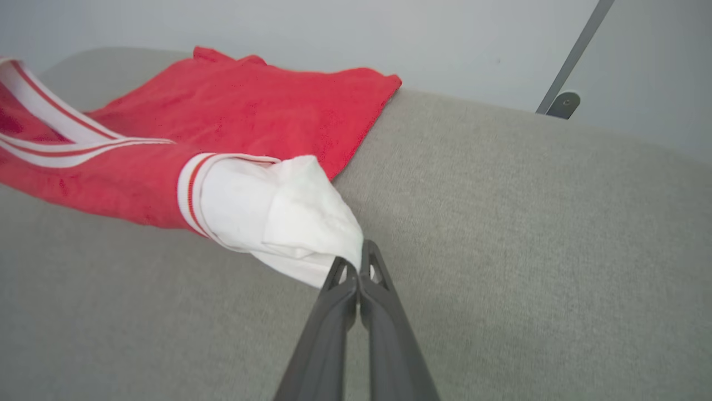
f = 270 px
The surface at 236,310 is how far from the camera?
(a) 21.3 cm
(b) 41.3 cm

(a) 21.3 cm

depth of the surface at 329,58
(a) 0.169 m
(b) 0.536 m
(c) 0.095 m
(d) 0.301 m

(b) 0.536 m

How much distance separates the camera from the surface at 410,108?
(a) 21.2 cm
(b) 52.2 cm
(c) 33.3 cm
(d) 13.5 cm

(c) 33.3 cm

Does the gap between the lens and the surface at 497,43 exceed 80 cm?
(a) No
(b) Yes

(a) No

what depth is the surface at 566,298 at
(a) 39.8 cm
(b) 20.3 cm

(b) 20.3 cm

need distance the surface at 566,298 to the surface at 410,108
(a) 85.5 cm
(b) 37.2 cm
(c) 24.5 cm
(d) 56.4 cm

(c) 24.5 cm

